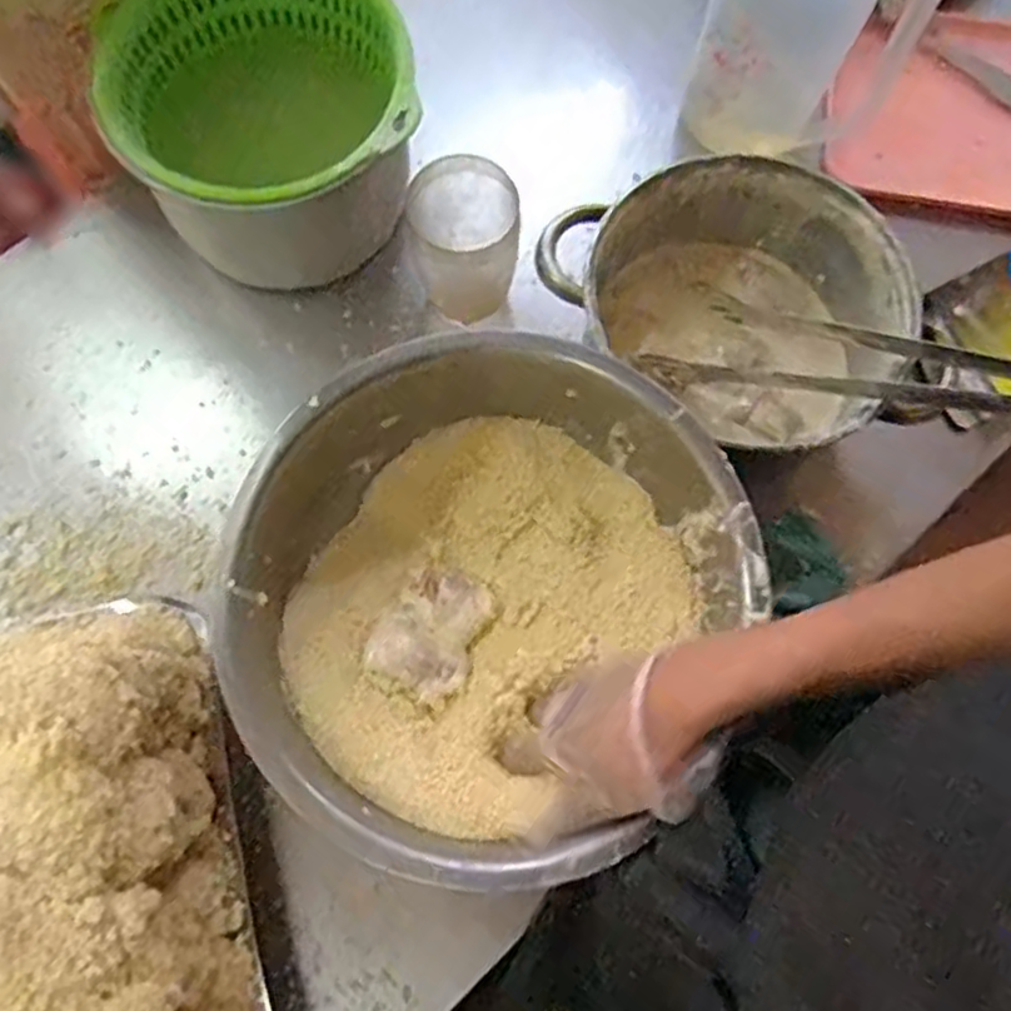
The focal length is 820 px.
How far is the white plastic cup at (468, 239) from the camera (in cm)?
64.7
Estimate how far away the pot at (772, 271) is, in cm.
61.8
